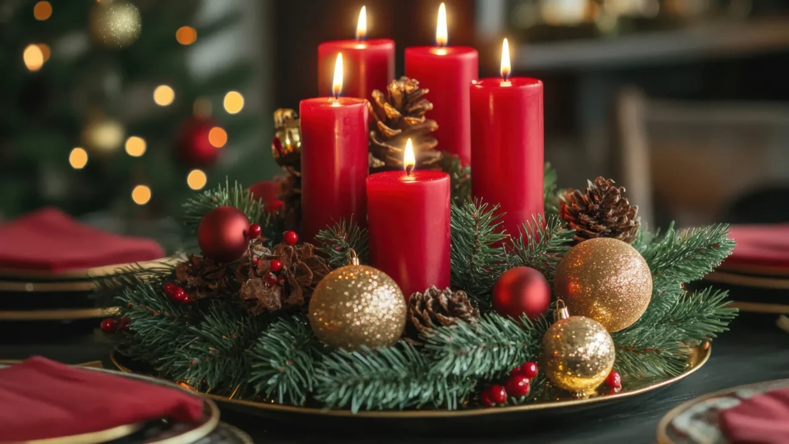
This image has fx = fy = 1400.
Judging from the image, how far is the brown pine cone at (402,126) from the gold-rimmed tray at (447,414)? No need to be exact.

295 millimeters.

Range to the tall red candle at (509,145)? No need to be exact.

1140 millimeters.

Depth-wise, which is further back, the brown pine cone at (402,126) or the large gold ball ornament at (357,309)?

The brown pine cone.

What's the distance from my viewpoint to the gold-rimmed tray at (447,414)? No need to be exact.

985 millimeters.

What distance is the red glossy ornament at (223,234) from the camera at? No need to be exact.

1137 millimeters.

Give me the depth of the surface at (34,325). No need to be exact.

1310 millimeters.

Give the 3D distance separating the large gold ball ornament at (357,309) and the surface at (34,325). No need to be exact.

425 millimeters.

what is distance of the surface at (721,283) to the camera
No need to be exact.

1329 millimeters.

